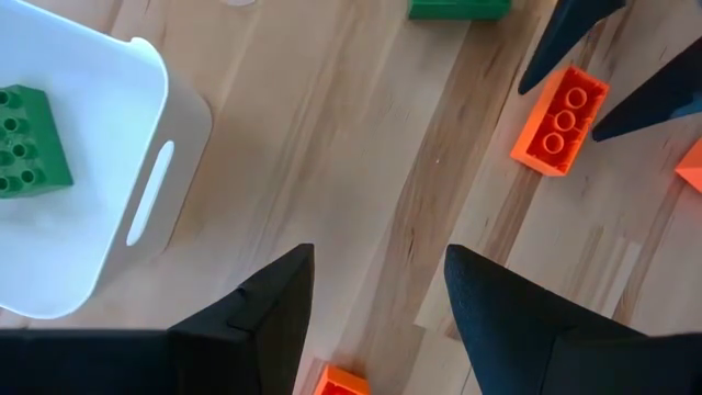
[request] Report the distance the green brick lies ahead of the fingertips along the gripper's heading. Round it. Write numbers in words.
[reply] twelve centimetres
[request] Tell me whether the hand should shift up or down, as the wrist camera sees it, to point at the green brick.
[reply] up
[request] How far do I need to slide sideways to line up with the green brick? Round it. Write numbers in words.
[reply] left: twenty-one centimetres
